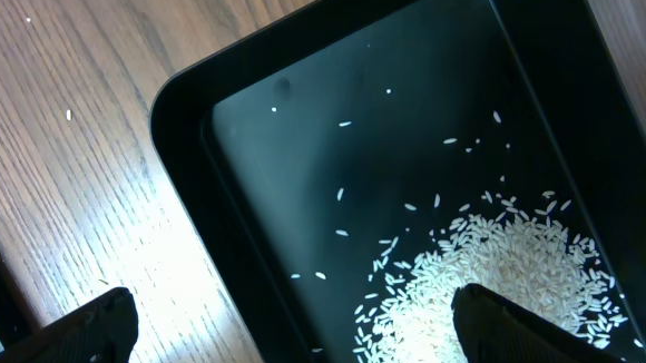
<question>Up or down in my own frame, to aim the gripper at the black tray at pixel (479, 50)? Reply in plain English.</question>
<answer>Move the gripper up.</answer>
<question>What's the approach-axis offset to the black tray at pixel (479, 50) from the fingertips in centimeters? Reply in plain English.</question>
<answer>Estimated 12.1 centimetres.</answer>
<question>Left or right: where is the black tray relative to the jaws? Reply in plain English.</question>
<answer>For the black tray, it's right.</answer>
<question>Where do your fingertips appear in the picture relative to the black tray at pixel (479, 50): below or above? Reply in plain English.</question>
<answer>The fingertips appear below the black tray at pixel (479, 50) in the picture.</answer>
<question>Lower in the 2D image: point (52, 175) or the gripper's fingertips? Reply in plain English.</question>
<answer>In the 2D image, the gripper's fingertips appear lower than point (52, 175).</answer>
